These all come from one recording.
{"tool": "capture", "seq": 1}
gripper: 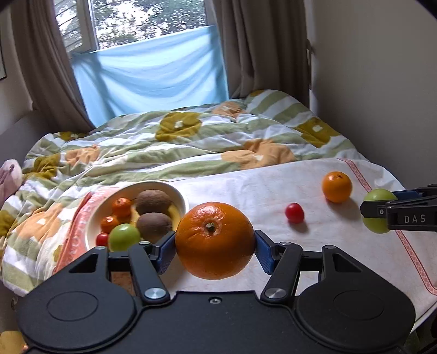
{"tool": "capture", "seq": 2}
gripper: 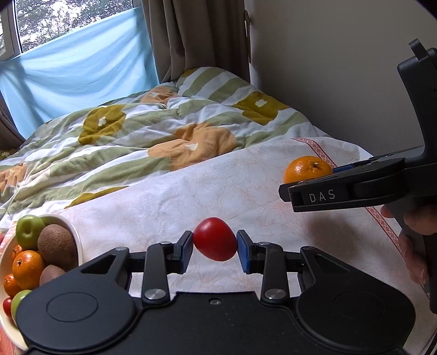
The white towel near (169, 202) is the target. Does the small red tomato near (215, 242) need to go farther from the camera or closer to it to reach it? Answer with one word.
Farther.

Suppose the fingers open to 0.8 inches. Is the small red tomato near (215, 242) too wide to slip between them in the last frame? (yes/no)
Yes.

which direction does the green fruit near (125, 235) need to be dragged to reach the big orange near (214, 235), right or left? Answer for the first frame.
Right.

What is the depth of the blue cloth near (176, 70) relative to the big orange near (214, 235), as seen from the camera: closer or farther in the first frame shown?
Farther.

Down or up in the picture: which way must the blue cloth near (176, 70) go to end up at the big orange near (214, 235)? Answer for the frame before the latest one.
Down.

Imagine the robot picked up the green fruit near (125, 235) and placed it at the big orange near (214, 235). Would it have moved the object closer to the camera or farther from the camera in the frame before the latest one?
Closer.

